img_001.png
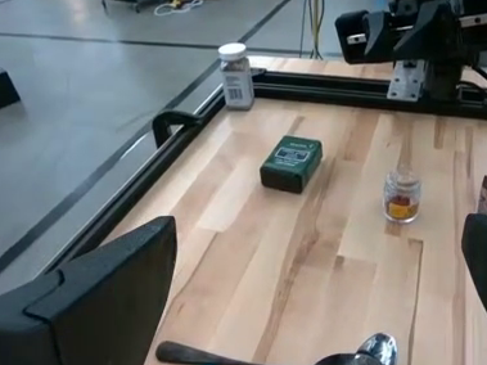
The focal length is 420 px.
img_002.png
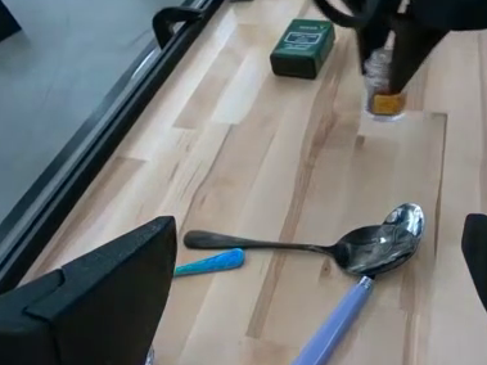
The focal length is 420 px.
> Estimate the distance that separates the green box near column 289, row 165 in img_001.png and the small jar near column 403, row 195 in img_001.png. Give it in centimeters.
15.1 cm
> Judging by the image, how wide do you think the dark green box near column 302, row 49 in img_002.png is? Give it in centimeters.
6.5 cm
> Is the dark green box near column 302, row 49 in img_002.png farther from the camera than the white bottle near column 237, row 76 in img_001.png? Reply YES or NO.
NO
